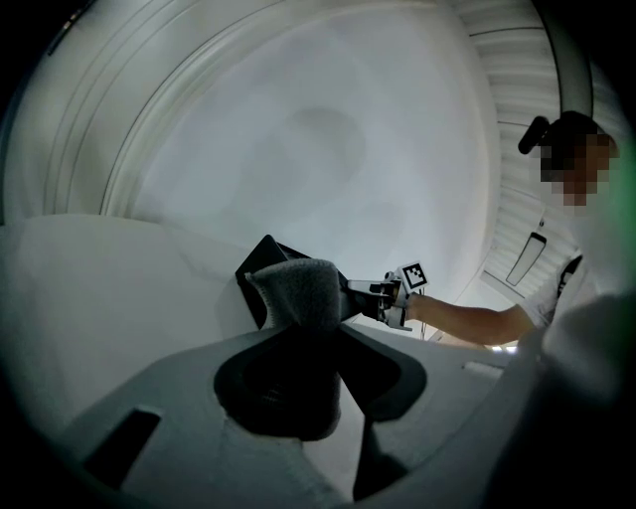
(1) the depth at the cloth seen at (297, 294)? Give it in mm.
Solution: 96 mm
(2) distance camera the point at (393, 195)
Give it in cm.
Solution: 44.8 cm
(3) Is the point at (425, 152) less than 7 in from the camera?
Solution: nope
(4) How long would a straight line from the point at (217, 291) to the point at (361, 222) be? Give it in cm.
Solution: 42.4 cm
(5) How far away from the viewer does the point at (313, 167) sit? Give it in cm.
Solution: 32.9 cm
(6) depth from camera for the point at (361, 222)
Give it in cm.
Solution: 46.0 cm
